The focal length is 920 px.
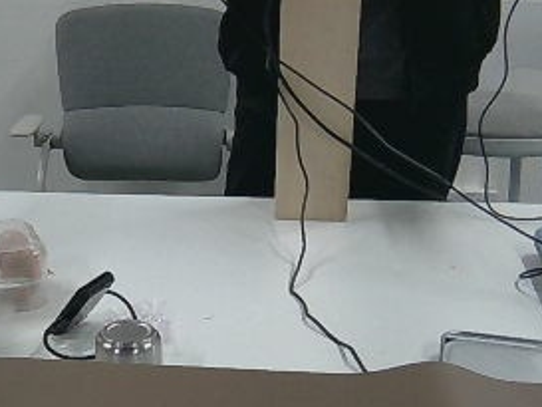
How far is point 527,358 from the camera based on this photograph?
80.1 cm

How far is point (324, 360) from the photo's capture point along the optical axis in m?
0.86

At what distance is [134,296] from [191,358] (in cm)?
15.1

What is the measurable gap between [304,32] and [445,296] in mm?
362

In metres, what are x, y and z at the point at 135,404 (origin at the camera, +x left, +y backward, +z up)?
(0.084, -0.566, -0.126)

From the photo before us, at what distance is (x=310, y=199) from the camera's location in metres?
1.20

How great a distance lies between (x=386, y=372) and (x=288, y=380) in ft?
0.21

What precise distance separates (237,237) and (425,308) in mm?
276

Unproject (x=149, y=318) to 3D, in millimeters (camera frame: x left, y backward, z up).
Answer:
(123, -929, -117)

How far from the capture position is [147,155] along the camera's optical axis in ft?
7.45

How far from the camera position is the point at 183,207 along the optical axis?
1258 millimetres

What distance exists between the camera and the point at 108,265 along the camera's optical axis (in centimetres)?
105.5

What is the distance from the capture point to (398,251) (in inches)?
44.09

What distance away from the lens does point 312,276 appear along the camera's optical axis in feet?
3.42

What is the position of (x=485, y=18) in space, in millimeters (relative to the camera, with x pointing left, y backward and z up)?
(-330, -1525, 284)

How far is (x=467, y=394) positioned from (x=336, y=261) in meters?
0.50

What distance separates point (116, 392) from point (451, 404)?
0.21 meters

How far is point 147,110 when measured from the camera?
7.526 feet
